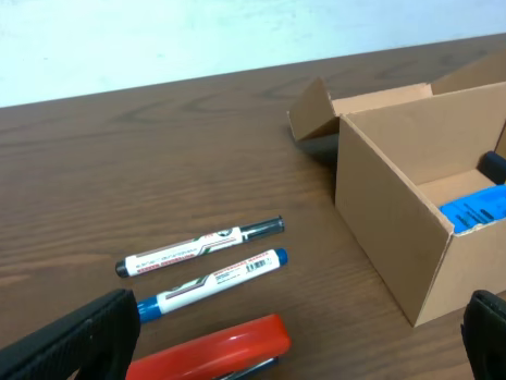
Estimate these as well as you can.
Moving the blue-capped marker at (263, 264) only sideways to close the gap with the yellow highlighter at (500, 171), does it go right or left?
=> right
To grab the yellow highlighter at (500, 171), should the operator jog the gripper to the left or right, as seen in the camera image?
=> right
